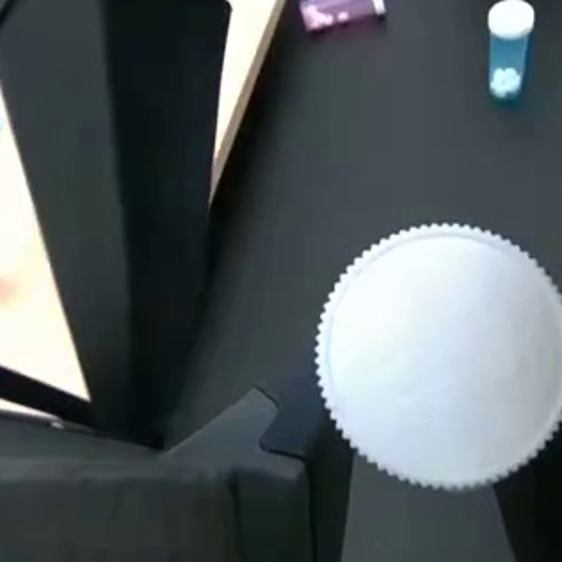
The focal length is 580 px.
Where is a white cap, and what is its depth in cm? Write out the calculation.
Position in the image: (511, 13)
Endpoints: (488, 18), (534, 18)
Apparent span = 534 - 488 = 46 px
Physical span ~ 2.7 cm
Distance from the camera = focal length * physical span / apparent span = 580 * 2.7 / 46 = 34.0 cm
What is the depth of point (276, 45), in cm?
45.4
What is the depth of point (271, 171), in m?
0.393
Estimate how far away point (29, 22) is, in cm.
5.0
